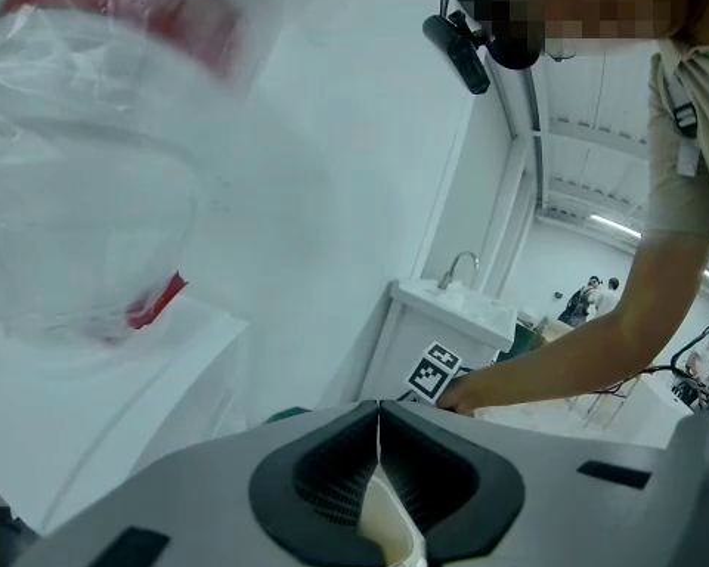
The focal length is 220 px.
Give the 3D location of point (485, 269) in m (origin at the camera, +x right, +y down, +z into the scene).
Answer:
(1.577, -0.176, 2.422)

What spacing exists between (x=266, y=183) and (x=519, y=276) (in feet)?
19.083

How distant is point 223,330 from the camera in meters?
0.254

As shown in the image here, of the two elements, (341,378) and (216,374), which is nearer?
(216,374)

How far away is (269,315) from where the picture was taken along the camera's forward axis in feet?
1.989

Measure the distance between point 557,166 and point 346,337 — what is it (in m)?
4.500

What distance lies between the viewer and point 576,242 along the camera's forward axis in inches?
145.86

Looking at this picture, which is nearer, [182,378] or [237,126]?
[182,378]

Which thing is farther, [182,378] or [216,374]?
[216,374]

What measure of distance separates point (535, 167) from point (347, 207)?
399.7 cm

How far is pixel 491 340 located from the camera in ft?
2.276

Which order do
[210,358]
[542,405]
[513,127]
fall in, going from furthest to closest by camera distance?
[513,127] → [542,405] → [210,358]

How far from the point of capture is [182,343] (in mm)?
200

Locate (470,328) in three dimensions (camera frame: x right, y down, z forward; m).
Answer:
(0.425, 0.167, 0.743)

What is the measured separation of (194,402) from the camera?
6.77 inches

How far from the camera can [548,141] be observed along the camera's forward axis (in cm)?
198.2

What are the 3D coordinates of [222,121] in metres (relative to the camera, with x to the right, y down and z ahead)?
(-0.270, -0.322, 0.358)

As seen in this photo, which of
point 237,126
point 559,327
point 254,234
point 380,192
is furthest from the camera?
point 559,327

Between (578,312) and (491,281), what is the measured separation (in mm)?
2430

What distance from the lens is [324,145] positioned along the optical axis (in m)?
0.531

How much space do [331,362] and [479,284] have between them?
7.543 ft

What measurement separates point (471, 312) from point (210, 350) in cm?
148.9

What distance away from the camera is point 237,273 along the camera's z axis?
50.6 cm
